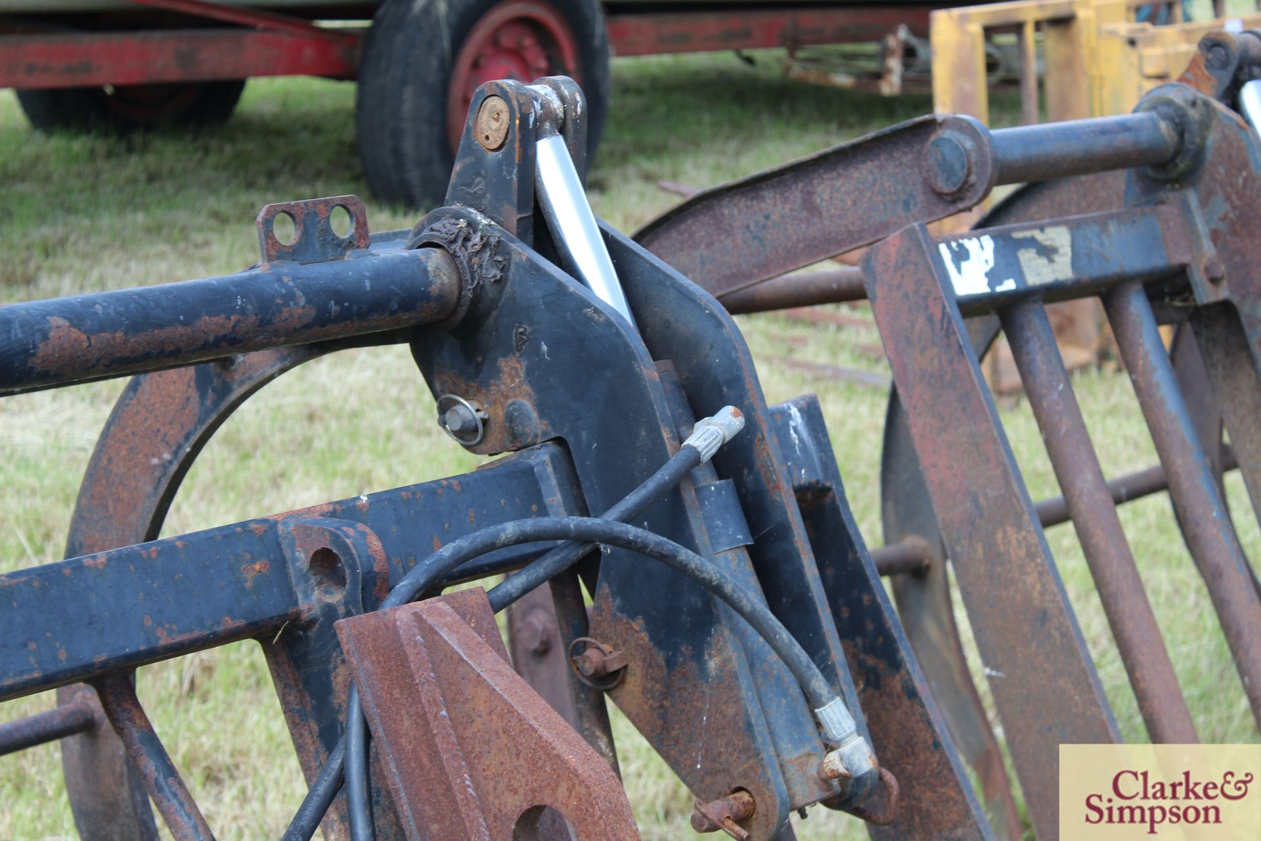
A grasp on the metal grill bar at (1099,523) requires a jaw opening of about 4 cm.
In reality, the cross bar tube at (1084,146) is 5 cm wide.
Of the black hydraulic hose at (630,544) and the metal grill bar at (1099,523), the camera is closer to the black hydraulic hose.
